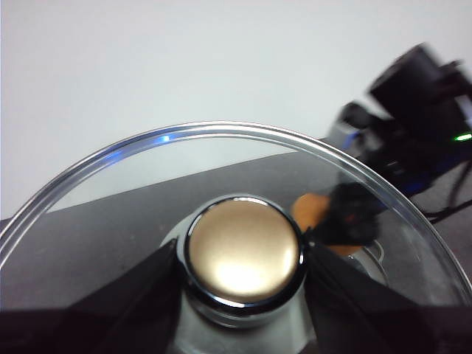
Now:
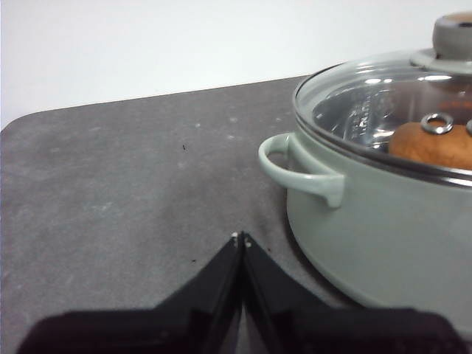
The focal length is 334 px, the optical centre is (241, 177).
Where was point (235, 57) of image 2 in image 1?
[159, 158]
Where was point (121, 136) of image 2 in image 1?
[65, 257]
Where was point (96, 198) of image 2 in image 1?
hidden
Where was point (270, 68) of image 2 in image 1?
[190, 162]
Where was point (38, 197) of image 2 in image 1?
hidden
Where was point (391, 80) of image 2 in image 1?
hidden
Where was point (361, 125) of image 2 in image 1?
hidden
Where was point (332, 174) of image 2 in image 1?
out of view
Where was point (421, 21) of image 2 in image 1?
[305, 115]
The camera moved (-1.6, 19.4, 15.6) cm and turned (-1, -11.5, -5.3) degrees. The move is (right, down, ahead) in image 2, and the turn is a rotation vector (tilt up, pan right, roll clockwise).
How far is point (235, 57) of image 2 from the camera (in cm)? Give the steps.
Same point in image 1: (159, 158)
Lens distortion: small
Corrected for the turn = (159, 158) rotated by (1, 11.5, 5.3) degrees = (230, 148)
Parallax in y = 148 - 57 = 91 px
Pixels from centre = 148 - 177 = -29 px
Depth = (focal length · move down - pixels from centre · move ahead) / parallax = (334 · 19.4 - (-29) · 15.6) / 91 = (6479.6 - (-452.4)) / 91 = 6932 / 91 = 76.2 cm
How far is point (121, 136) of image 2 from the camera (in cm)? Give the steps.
Same point in image 1: (65, 257)
Lens distortion: small
Corrected for the turn = (65, 257) rotated by (1, 11.5, 5.3) degrees = (138, 232)
Parallax in y = 232 - 136 = 96 px
Pixels from centre = 232 - 177 = 55 px
Depth = (focal length · move down - pixels from centre · move ahead) / parallax = (334 · 19.4 - 55 · 15.6) / 96 = (6479.6 - 858) / 96 = 5621.6 / 96 = 58.6 cm
